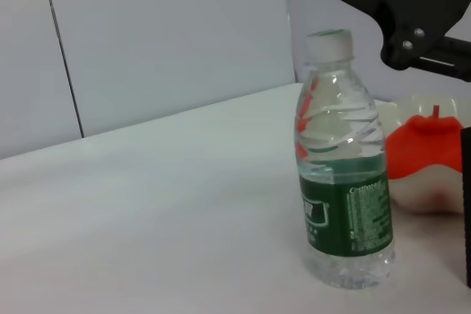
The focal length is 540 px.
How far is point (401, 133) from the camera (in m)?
0.488
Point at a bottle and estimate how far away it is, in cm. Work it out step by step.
Pixel: (344, 196)
Endpoints: (330, 31), (352, 288)
Size in pixels = √((352 − 330)² + (288 − 31)²) = 258 px
Real size ≈ 18.1 cm
Depth = focal length × real size / size in pixels = 540 × 18.1 / 258 = 37.9 cm
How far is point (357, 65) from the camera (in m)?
0.837
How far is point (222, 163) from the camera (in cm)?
67.4
